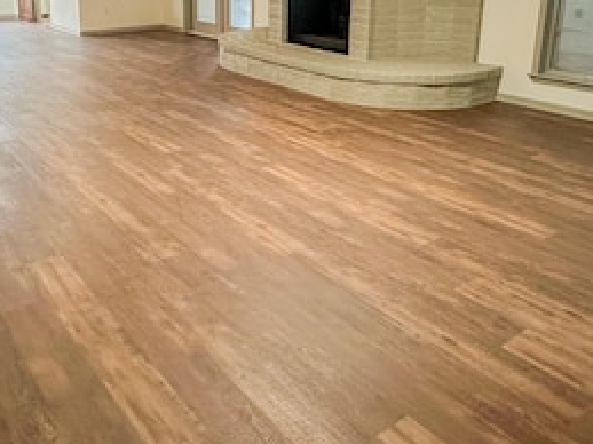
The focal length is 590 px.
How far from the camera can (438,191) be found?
3.66 meters

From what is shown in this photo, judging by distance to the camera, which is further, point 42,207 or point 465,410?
point 42,207

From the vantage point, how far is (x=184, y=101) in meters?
5.37

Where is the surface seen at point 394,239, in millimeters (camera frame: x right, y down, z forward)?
(470, 52, 3098)

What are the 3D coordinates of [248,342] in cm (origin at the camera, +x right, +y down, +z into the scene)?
(-20, 42, 230)

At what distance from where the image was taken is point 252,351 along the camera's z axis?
226 cm

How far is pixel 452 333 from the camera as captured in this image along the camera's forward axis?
244cm

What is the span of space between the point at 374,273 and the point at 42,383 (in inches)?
56.9

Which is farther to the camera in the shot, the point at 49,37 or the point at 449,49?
the point at 49,37

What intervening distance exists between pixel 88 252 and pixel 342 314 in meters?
1.22

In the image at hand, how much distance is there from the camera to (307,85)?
574 centimetres

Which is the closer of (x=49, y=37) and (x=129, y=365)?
(x=129, y=365)

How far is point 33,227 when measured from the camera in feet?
9.77

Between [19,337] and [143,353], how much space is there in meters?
0.48

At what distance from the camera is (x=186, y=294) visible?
254cm

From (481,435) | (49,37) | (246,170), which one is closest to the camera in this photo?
(481,435)

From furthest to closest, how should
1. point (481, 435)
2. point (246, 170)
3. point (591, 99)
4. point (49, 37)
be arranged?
point (49, 37), point (591, 99), point (246, 170), point (481, 435)

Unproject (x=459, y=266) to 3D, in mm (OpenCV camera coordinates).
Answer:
(718, 167, 2880)

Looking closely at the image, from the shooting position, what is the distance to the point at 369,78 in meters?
5.18

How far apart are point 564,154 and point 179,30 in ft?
22.2

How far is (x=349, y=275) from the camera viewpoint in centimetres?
275

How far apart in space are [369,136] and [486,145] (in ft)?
2.75

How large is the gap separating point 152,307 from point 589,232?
2253 millimetres
